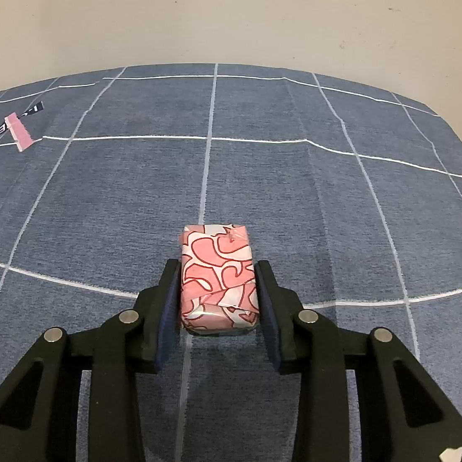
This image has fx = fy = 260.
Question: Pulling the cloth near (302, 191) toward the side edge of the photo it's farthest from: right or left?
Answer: left

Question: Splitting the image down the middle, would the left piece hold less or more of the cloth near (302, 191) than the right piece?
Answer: less

